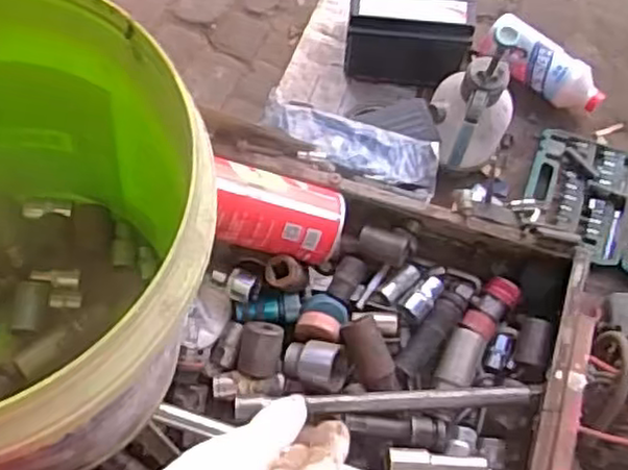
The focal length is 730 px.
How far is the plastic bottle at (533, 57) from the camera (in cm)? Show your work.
Edge pixels: (489, 28), (599, 104)
Physical size ~ 26.6 cm
Apparent size = sqrt((599 - 489)**2 + (104 - 28)**2) = 134 px
Distance from the camera = focal length * physical size / apparent size = 730 * 26.6 / 134 = 144.9 cm
